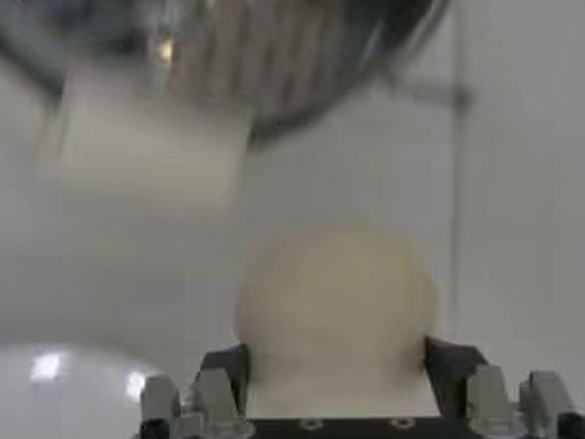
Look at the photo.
between the point at (x=185, y=27) and the point at (x=487, y=85) which is further from camera point at (x=487, y=85)
how far away is the point at (x=455, y=206) from the camera in this shot
Use mm. A rough figure will do. Digits only. 611
Does the point at (x=245, y=239) appear closer to the camera than the point at (x=226, y=126) in this picture? Return a boolean. false
